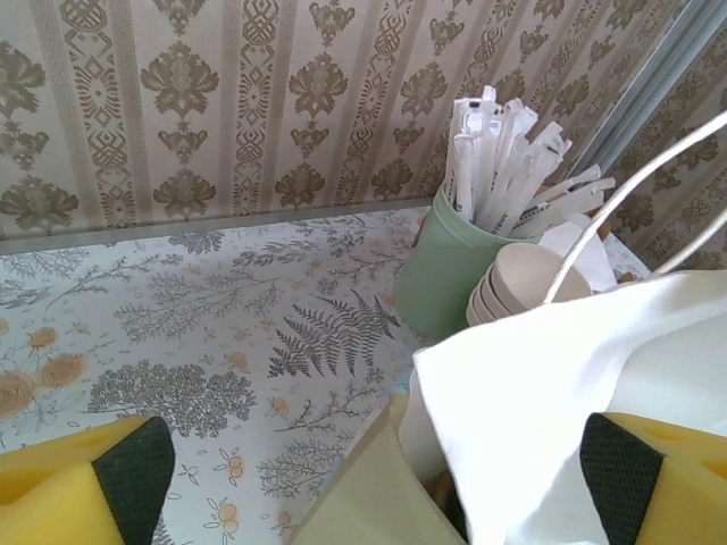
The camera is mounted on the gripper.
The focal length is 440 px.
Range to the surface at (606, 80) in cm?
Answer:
I'd estimate 68.4 cm.
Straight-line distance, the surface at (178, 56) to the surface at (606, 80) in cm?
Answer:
That's roughly 62.2 cm.
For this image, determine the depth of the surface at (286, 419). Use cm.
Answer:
The surface at (286, 419) sits about 39.0 cm away.
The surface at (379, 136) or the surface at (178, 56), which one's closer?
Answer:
The surface at (178, 56) is closest.
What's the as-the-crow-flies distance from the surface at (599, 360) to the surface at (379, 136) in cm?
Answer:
About 45.8 cm apart.
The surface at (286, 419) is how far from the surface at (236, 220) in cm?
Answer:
Roughly 27.2 cm.
